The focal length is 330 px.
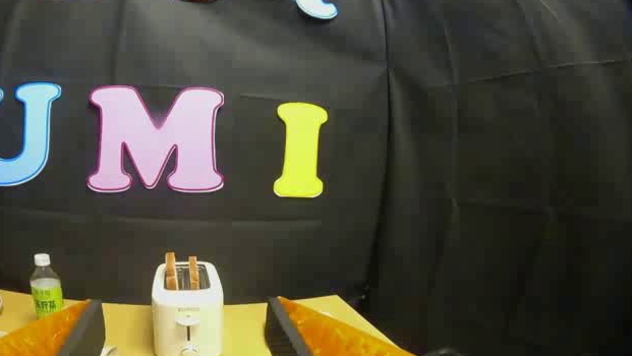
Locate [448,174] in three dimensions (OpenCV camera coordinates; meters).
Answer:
(0.408, -0.010, 0.955)

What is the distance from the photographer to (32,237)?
582mm

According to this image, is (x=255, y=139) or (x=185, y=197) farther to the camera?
(x=255, y=139)

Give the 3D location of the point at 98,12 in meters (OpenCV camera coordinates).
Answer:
(-0.526, -0.517, 0.636)

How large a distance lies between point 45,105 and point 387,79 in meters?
1.039

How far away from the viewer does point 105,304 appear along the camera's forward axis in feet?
2.041

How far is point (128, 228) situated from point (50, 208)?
0.209m

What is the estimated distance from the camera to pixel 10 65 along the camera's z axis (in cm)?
52.8

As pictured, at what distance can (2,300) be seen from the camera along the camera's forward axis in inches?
18.31

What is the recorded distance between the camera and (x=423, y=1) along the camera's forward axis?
0.967 m

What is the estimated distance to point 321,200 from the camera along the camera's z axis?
0.972 metres

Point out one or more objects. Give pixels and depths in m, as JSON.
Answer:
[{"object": "white toaster", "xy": [187, 310], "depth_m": 0.447}, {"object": "green label", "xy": [47, 287], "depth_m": 0.401}]

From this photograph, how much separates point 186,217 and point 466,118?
2.778 ft

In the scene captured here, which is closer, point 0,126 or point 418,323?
point 0,126

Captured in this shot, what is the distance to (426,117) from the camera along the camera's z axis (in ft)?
3.335

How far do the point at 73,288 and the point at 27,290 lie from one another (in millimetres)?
138

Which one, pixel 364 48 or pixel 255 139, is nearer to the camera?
pixel 255 139

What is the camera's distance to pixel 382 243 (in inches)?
44.20
